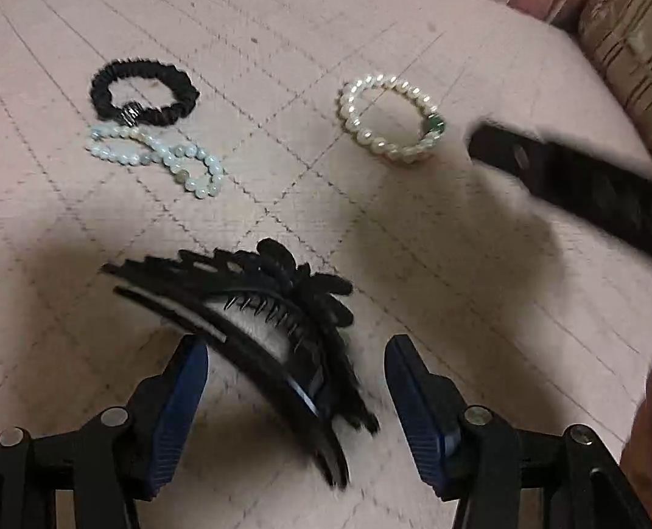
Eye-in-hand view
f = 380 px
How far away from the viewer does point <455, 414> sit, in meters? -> It's 0.076 m away.
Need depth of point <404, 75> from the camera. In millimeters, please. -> The depth is 233 mm.
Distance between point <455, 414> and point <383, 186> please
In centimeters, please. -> approx 13.7 cm
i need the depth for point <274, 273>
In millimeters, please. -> I'd estimate 153 mm.
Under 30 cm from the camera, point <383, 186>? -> yes
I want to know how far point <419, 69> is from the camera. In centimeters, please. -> I'd estimate 24.1 cm.
